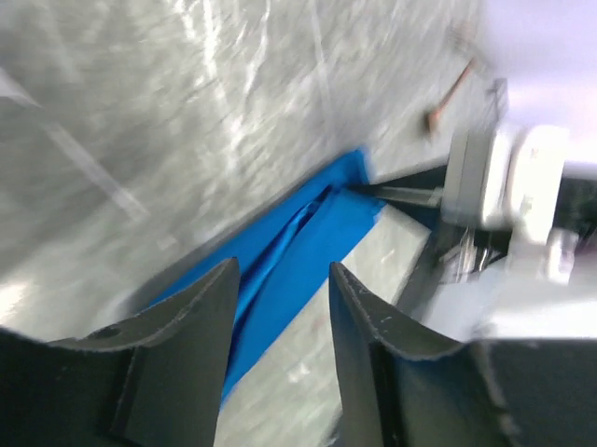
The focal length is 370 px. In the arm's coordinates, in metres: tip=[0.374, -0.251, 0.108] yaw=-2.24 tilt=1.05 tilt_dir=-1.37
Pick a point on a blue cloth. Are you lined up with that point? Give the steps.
Blue cloth: at (286, 250)
Going straight down, the gripper lands at: (167, 238)
Error right in the image ~ 0.097 m
Error up in the image ~ -0.023 m
Image right, in the arm's axes = (cos(yaw), sin(yaw)) = (cos(-2.24), sin(-2.24)) = (-0.620, -0.784)
Image up, in the arm's axes = (-sin(yaw), cos(yaw)) = (0.784, -0.620)
Move = error right * image right + error up * image up = 0.097 * (-0.620, -0.784) + (-0.023) * (0.784, -0.620) = (-0.078, -0.062) m
New position = tip + move = (0.374, -0.251) + (-0.078, -0.062) = (0.296, -0.313) m
Length of the move = sqrt((-0.078)**2 + (-0.062)**2) = 0.100 m
Lined up (within 0.02 m)? 0.100 >= 0.02, so no
